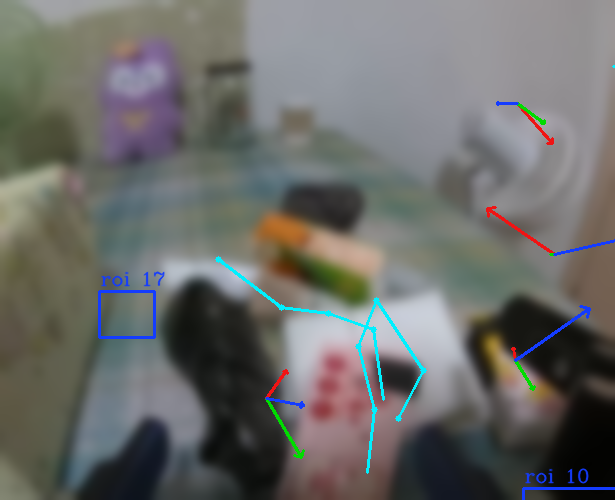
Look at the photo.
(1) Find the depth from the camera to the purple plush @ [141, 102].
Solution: 518 mm
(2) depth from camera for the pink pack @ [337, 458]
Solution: 120 mm
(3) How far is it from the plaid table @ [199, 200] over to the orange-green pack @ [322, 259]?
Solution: 241 mm
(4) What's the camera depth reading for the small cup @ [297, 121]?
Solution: 587 mm
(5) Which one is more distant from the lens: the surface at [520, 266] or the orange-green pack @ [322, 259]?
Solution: the surface at [520, 266]
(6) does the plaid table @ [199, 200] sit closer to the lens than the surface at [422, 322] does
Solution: no
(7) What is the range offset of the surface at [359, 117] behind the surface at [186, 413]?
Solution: 580 mm
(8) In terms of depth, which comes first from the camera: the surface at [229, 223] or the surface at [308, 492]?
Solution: the surface at [308, 492]
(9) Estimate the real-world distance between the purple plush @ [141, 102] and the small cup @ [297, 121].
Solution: 248 mm
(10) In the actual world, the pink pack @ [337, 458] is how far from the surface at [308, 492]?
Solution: 16 mm
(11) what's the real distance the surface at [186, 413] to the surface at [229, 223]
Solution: 205 mm
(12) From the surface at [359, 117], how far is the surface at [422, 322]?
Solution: 650 mm
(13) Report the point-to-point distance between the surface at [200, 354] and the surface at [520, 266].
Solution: 269 mm
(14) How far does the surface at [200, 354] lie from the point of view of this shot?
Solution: 137 mm
